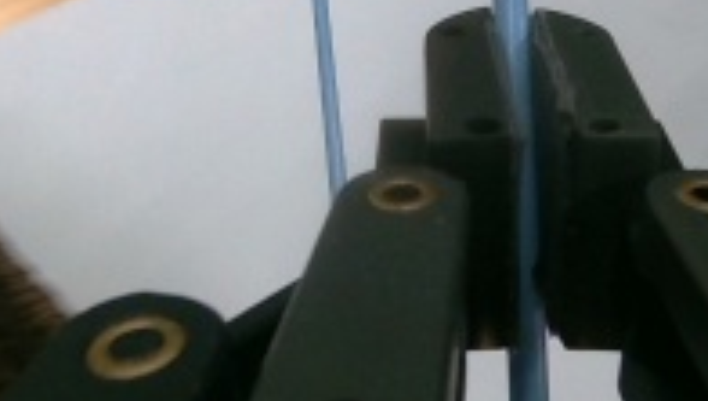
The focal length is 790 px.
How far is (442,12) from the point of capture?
0.482m

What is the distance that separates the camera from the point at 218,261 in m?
0.363

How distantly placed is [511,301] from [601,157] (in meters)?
0.021

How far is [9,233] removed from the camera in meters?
0.364

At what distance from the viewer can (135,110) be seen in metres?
0.414

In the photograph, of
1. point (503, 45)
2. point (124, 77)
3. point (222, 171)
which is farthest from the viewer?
point (124, 77)

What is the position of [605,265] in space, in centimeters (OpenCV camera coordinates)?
(2.9, 0.7, 8.7)

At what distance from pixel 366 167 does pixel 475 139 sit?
1.023 feet

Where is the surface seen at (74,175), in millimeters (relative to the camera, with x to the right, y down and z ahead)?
(-128, -13, 386)

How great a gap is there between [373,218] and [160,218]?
1.017 feet

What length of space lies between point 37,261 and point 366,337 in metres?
0.323

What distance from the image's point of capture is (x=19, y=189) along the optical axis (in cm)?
37.9

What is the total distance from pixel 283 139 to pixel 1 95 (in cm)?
13.9

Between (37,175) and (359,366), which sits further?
(37,175)

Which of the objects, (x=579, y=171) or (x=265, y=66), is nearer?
(x=579, y=171)

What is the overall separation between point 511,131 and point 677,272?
0.027 metres

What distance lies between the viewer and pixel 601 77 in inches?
3.71

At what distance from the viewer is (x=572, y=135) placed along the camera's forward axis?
3.32 inches

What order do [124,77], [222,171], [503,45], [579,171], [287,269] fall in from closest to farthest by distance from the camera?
[579,171] → [503,45] → [287,269] → [222,171] → [124,77]

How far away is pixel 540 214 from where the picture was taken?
0.311ft

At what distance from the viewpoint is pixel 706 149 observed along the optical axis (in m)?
0.426

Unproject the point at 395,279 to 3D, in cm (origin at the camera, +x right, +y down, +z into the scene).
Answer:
(0.4, 0.7, 6.8)

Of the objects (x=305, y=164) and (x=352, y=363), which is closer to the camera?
(x=352, y=363)
